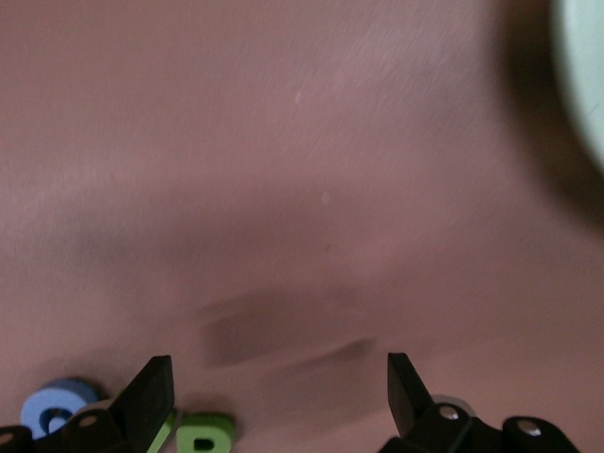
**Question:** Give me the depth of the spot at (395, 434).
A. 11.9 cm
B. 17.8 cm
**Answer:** B

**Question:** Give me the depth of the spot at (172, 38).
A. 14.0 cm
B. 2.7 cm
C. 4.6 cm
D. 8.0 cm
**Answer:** A

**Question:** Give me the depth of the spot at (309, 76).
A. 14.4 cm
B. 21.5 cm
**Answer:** A

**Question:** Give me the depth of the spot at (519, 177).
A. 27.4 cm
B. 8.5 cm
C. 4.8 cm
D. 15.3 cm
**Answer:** D

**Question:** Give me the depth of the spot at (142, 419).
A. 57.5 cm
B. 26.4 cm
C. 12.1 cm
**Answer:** C

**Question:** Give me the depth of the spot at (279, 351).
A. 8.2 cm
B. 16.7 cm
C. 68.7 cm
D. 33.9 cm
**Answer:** B

